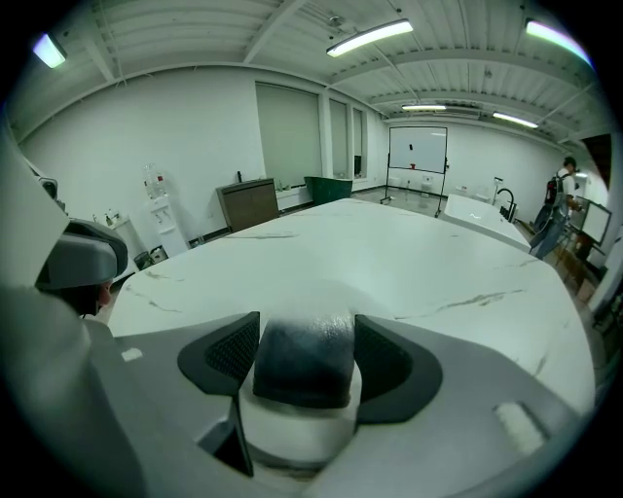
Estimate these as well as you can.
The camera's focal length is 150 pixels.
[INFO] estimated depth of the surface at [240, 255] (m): 0.26
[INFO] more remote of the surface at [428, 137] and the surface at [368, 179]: surface at [368, 179]
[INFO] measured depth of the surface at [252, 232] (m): 0.34
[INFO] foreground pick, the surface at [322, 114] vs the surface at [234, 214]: surface at [234, 214]
